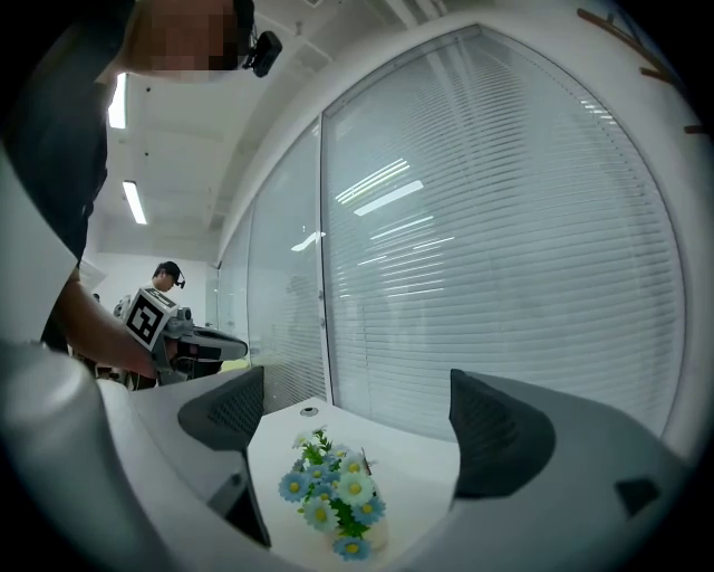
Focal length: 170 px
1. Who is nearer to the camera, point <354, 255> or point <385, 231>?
Point <385, 231>
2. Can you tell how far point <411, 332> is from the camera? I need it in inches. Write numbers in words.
Fourteen inches
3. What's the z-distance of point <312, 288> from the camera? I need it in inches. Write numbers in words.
Twenty-four inches
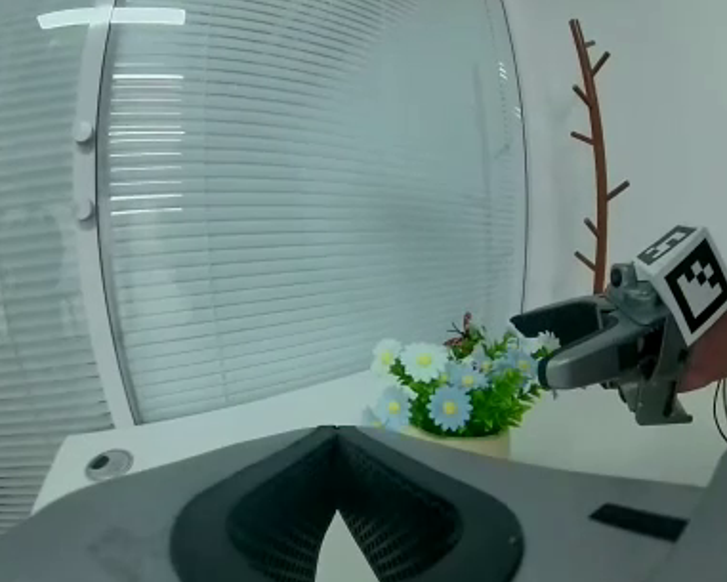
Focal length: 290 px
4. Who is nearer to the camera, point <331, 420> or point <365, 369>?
Point <331, 420>
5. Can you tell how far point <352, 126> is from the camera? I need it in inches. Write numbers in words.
Nineteen inches
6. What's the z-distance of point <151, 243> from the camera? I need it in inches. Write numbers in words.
Thirteen inches
